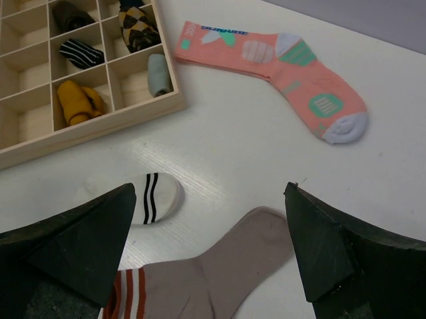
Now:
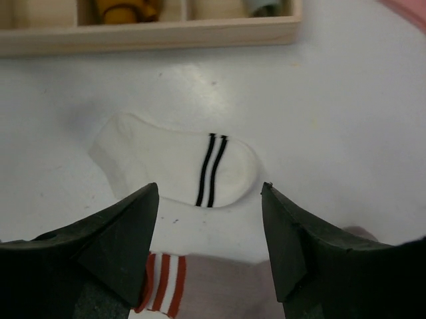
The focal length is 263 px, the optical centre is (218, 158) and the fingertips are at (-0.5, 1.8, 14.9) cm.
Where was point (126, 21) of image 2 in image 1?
[82, 121]
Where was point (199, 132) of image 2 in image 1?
[140, 175]
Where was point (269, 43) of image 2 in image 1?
[172, 111]
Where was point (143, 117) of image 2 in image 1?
[102, 177]
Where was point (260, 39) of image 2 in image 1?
[165, 109]
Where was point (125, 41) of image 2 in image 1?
[84, 133]
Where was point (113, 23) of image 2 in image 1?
[75, 124]
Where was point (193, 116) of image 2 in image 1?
[135, 167]
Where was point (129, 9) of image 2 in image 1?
[84, 115]
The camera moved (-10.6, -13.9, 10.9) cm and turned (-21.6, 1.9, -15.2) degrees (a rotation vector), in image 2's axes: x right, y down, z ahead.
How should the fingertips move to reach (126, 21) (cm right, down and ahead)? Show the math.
Match in image 1: (82, 121)
Lens distortion: small
Without the rotation = (82, 121) rotated by (21.6, -1.9, 15.2) degrees = (78, -38)
Parallax in y = -38 − 21 = -59 px
Pixels from centre = -38 − 158 = -196 px
Depth = (focal length × move down − pixels from centre × move ahead) / parallax = (263 × (-13.9) − (-196) × 10.9) / (-59) = (-3655.7 − (-2136.4)) / (-59) = -1519.3 / (-59) = 25.8 cm
Right of the camera ≈ -9.2 cm
Down from the camera ≈ -13.6 cm
From the fingertips = (right, down, depth) − fingertips = (-9.2, -13.6, 25.8) − (-0.5, 1.8, 14.9) = (-8.7, -15.4, 10.9) cm
Between the fingers? no
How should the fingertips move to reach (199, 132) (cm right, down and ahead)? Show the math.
Match in image 1: (140, 175)
Lens distortion: small
Without the rotation = (140, 175) rotated by (21.6, -1.9, 15.2) degrees = (137, 49)
Parallax in y = 49 − 132 = -83 px
Pixels from centre = 49 − 158 = -109 px
Depth = (focal length × move down − pixels from centre × move ahead) / parallax = (263 × (-13.9) − (-109) × 10.9) / (-83) = (-3655.7 − (-1188.1)) / (-83) = -2467.6 / (-83) = 29.7 cm
Right of the camera = (x − centre x) × depth / focal length = (199 − 218) × 29.7 / 263 = -2.1 cm
Down from the camera = (y − centre y) × depth / focal length = (132 − 158) × 29.7 / 263 = -2.9 cm
From the fingertips = (right, down, depth) − fingertips = (-2.1, -2.9, 29.7) − (-0.5, 1.8, 14.9) = (-1.6, -4.7, 14.8) cm
Between the fingers? no
